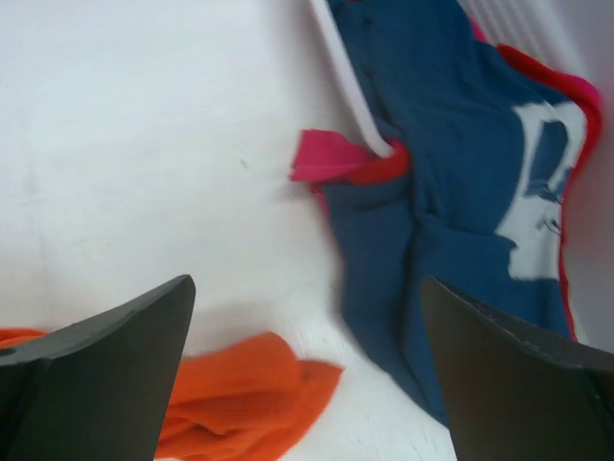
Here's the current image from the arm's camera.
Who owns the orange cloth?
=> Can't tell from the photo.
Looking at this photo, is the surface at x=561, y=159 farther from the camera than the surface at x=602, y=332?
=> Nope.
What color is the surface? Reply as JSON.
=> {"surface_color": "white"}
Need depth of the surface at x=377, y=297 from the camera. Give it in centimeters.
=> I'd say 36.5 centimeters.
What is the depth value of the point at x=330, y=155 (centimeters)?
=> 41.2 centimeters from the camera.
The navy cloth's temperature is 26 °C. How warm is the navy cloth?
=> 26 °C
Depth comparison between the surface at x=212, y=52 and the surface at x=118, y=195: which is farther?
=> Probably the surface at x=212, y=52.
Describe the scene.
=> An orange cloth lies crumpled at the lower left of a white surface, and a navy cloth with red edges and white markings is on the right. Two dark gripper fingers reach in from the bottom corners. The picture is somewhat blurry.
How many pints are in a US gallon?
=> There are 8 US pints in a US gallon.
